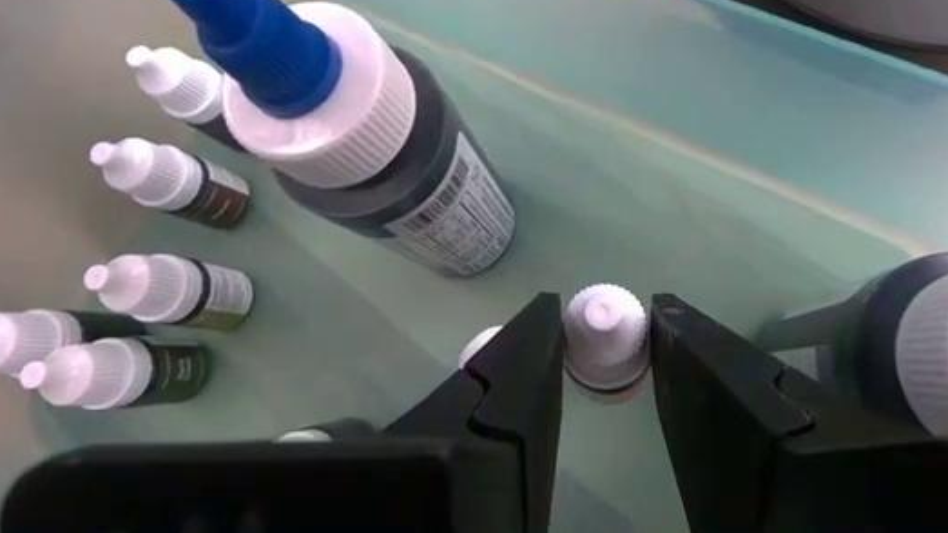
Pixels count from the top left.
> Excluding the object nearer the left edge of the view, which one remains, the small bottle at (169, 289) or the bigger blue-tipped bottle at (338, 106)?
the bigger blue-tipped bottle
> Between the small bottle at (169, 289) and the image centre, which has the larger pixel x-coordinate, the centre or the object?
the centre
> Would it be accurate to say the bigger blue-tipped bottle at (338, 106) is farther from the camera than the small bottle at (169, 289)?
no
